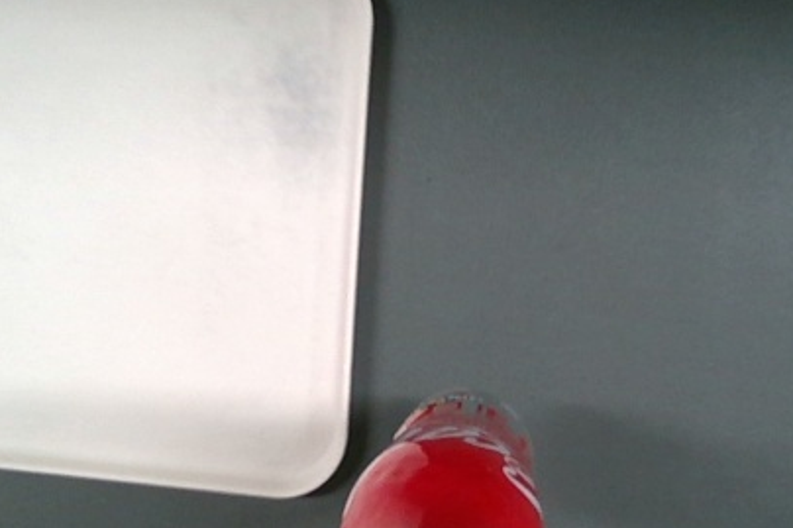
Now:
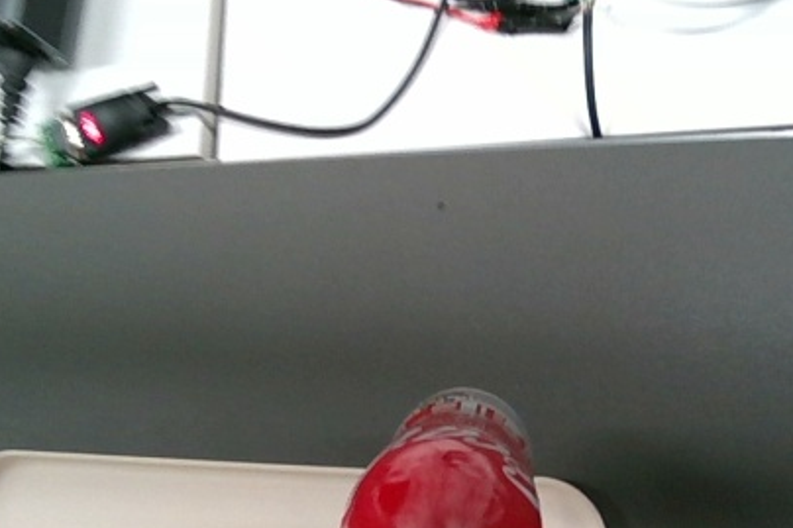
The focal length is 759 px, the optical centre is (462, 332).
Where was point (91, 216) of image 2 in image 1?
out of view
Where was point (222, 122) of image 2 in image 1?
out of view
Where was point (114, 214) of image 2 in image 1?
out of view
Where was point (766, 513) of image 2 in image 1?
out of view
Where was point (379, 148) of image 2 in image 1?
out of view
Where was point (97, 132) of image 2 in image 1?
out of view
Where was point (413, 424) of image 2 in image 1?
moved
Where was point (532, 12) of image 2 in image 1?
out of view
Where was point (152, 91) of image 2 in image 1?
out of view
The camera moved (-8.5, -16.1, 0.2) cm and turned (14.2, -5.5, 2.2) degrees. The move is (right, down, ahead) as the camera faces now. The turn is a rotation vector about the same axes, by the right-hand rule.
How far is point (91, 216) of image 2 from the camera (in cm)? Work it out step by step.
Same point in image 1: out of view, so can't triangulate
Estimated depth ≈ 47.2 cm
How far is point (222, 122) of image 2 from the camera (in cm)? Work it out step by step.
Same point in image 1: out of view, so can't triangulate
Estimated depth ≈ 47.7 cm
